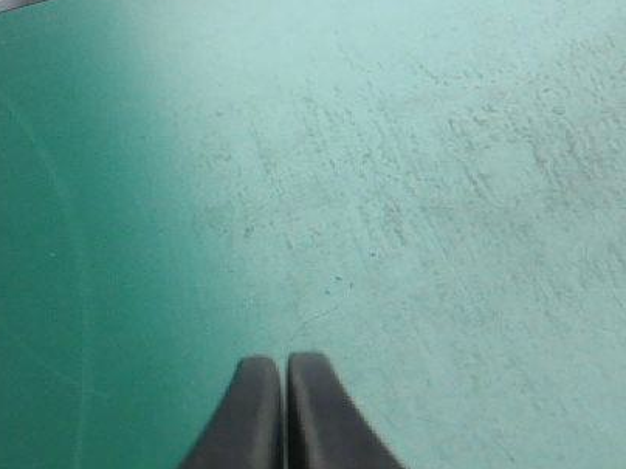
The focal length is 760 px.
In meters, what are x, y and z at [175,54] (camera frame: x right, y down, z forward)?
(-0.123, -0.162, 0.680)

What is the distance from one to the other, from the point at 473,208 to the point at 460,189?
1.9 centimetres

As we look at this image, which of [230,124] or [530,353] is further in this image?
[230,124]

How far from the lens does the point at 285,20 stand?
0.693 m

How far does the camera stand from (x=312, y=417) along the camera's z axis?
96mm

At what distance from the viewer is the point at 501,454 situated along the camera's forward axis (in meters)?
0.434

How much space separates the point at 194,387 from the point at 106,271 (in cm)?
11.8

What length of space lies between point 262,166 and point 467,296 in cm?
18.7

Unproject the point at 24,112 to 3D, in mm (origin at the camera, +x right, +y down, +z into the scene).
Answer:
(-251, -106, 653)

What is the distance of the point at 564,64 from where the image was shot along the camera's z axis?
0.620 meters

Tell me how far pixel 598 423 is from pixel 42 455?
1.053 ft

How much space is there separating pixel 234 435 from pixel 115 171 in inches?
20.99

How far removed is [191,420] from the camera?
1.518 ft

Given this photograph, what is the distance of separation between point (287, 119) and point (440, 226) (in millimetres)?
161

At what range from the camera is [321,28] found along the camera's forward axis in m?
0.682

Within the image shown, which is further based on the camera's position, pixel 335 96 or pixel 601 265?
pixel 335 96

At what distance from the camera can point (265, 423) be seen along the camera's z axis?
0.309 feet

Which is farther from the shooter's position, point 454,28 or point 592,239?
point 454,28

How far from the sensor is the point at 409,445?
44.1 centimetres

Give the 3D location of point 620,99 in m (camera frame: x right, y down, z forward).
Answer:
(0.231, -0.102, 0.590)

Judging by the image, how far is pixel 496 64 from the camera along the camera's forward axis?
0.629 metres
